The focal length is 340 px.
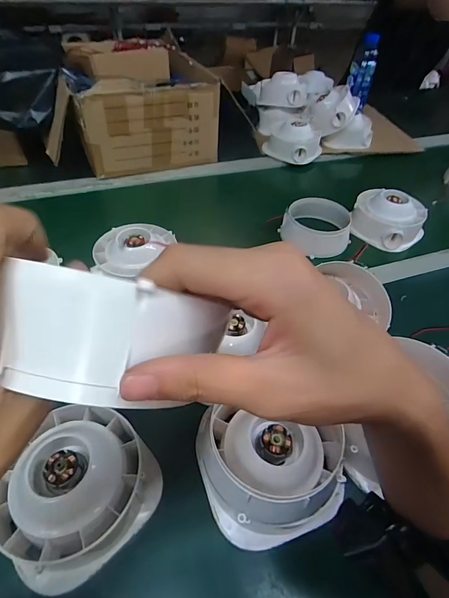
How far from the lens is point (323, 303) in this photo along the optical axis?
0.437 ft

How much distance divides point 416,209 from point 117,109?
1.989 ft

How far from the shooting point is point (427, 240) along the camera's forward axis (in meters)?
0.908

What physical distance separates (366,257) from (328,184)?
354 millimetres

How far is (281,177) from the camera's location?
808mm

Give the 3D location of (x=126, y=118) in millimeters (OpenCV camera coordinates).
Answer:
(-194, -358, 673)

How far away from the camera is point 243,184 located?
0.803m

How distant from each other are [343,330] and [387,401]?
3.8 centimetres

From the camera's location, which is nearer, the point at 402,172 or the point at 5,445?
the point at 5,445

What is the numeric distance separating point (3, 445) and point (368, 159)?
104.8 centimetres

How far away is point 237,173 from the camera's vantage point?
2.592 feet

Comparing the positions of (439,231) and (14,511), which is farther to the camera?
(439,231)

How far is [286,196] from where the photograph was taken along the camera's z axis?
33.16 inches

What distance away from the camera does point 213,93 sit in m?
0.710

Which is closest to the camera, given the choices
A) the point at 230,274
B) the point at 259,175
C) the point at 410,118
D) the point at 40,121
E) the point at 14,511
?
the point at 230,274

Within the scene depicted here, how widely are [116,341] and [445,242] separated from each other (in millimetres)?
1026

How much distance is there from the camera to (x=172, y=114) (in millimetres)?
707

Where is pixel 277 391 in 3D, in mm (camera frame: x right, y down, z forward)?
(20, 36, 132)

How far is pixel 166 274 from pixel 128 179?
2.310ft

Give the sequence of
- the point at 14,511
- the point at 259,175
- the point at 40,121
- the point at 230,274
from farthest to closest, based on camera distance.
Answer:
the point at 259,175 > the point at 40,121 > the point at 14,511 > the point at 230,274

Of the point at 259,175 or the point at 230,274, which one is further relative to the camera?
the point at 259,175

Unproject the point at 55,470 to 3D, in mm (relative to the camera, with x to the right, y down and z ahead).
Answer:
(-143, 144, 286)

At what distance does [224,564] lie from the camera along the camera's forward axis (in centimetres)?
30.4
